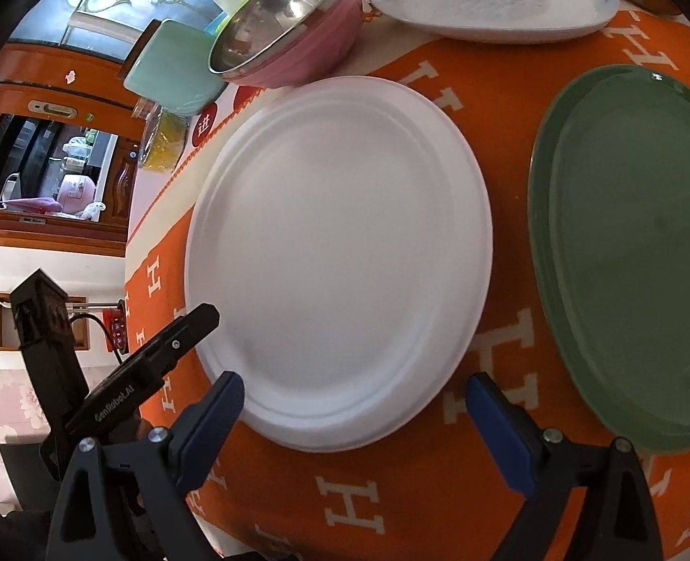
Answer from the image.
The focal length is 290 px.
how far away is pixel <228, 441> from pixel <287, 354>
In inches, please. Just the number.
4.8
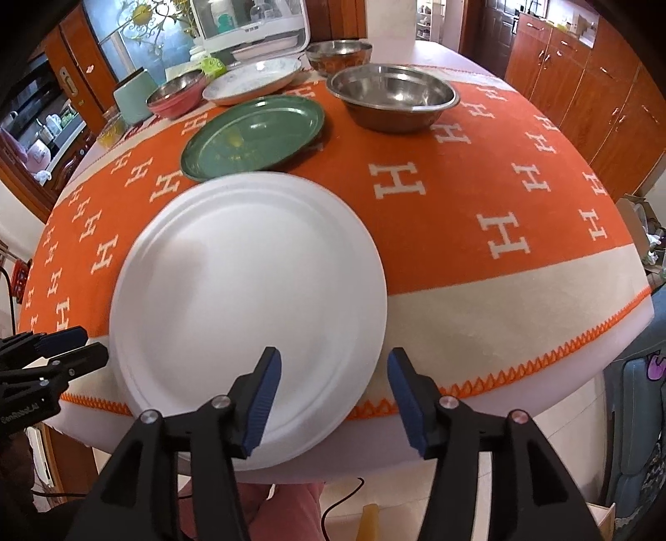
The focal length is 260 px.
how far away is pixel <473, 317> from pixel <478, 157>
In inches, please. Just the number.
7.3
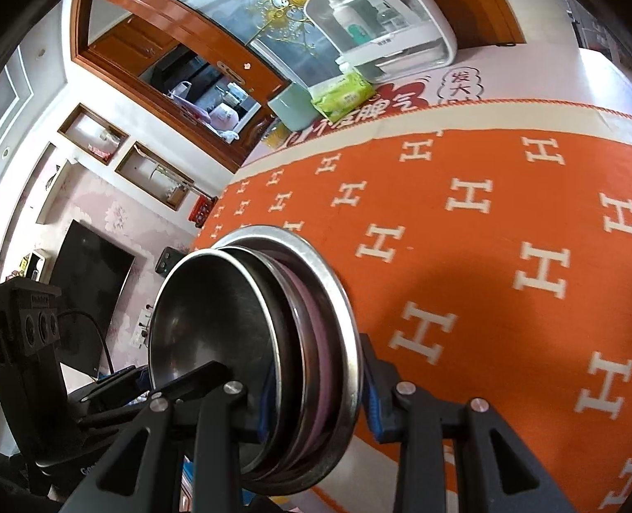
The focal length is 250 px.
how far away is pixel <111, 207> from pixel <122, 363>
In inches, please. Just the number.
48.6
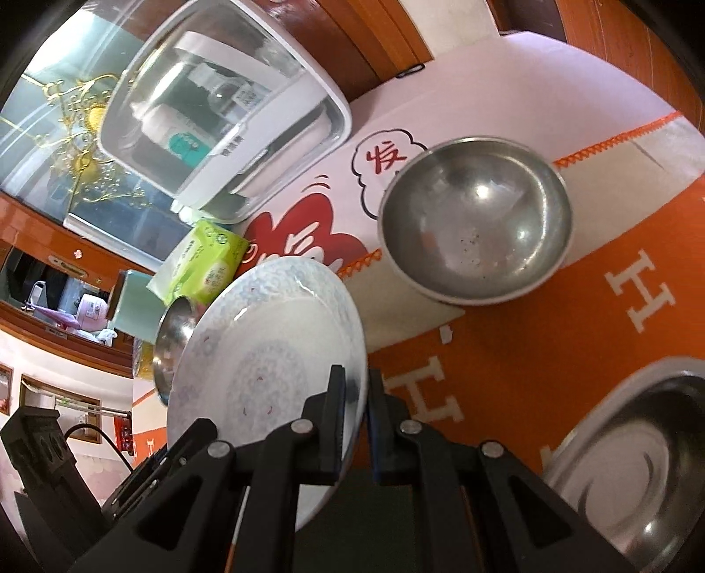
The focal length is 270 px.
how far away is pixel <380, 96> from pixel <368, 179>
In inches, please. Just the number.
7.3
